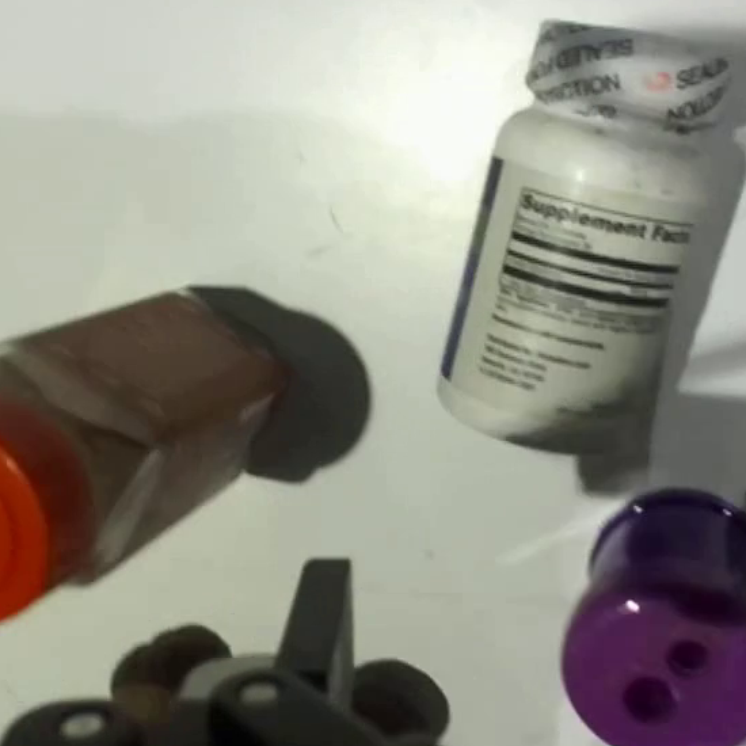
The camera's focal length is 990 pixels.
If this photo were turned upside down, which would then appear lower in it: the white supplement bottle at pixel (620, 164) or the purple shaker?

The white supplement bottle

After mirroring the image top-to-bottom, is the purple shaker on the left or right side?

Right

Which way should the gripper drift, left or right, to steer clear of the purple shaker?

Left

